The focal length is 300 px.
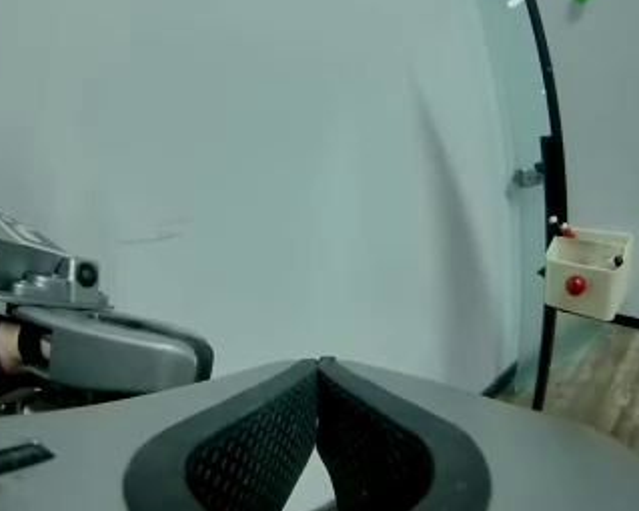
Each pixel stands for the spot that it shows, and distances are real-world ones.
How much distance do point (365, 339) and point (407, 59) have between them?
2.796ft

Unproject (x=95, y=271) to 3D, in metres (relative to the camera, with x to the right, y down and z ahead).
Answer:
(-0.158, 0.016, 0.188)

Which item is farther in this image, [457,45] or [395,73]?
[457,45]

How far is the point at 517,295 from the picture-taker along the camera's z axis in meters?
1.257

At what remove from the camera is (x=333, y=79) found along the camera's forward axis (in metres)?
0.685

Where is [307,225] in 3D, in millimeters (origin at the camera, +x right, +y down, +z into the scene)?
(-29, -72, 725)

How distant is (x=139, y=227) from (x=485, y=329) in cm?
125.8

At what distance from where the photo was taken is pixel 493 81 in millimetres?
988

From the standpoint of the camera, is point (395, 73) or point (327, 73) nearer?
point (327, 73)

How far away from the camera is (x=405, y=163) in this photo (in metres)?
0.833

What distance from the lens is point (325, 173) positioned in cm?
72.3

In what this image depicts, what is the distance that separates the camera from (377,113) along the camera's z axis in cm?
76.3

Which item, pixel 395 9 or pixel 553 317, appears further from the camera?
pixel 395 9

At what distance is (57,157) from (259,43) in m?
0.501

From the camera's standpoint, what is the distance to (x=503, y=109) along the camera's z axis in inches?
40.52

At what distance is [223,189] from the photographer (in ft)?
2.032

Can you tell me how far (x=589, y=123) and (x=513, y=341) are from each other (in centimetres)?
123.8

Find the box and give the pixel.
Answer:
(587, 265)
